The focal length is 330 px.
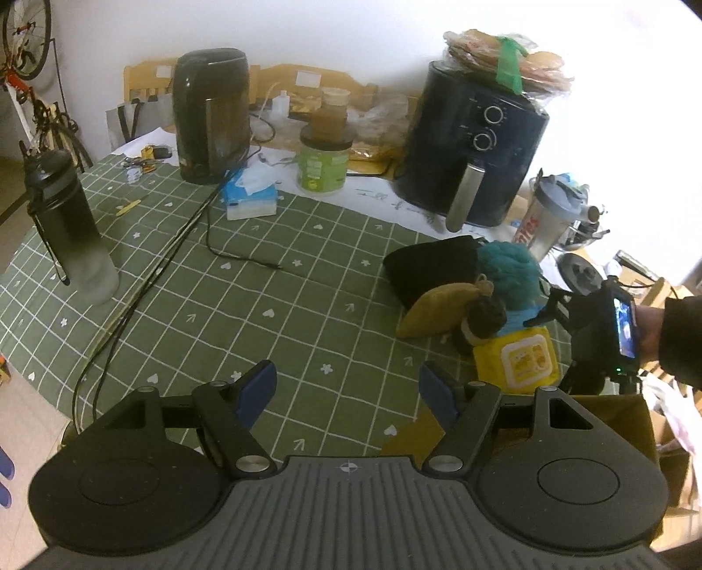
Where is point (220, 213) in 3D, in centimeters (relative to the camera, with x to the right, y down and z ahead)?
(-21.5, -13.0, 50.8)

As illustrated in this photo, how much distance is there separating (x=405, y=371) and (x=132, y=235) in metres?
0.468

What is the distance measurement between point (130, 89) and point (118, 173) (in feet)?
2.281

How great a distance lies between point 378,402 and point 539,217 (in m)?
0.388

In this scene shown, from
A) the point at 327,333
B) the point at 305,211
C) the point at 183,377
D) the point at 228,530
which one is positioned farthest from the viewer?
the point at 305,211

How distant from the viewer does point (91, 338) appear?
0.325m

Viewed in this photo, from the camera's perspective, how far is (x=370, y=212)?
0.571 metres

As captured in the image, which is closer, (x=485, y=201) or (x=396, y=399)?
(x=396, y=399)

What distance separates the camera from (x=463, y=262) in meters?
0.386

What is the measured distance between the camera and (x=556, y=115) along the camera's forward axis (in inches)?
24.99

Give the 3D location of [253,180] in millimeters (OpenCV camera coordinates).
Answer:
(-158, -184, 508)

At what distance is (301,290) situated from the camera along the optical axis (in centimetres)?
43.4

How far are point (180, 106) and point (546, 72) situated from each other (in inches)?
21.93

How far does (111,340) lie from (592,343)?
0.561m

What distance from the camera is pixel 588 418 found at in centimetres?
6.3

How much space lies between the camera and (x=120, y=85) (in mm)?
898

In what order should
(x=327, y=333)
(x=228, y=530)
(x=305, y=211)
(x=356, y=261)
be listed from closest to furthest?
(x=228, y=530) < (x=327, y=333) < (x=356, y=261) < (x=305, y=211)

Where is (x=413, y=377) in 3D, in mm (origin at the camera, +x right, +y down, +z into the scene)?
(78, 104, 380)

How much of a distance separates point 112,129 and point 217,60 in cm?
82.0

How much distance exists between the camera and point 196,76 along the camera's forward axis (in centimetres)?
38.1

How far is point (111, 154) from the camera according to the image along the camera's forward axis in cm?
60.4

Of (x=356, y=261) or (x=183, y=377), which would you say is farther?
(x=356, y=261)

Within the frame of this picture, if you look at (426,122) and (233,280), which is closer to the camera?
(233,280)
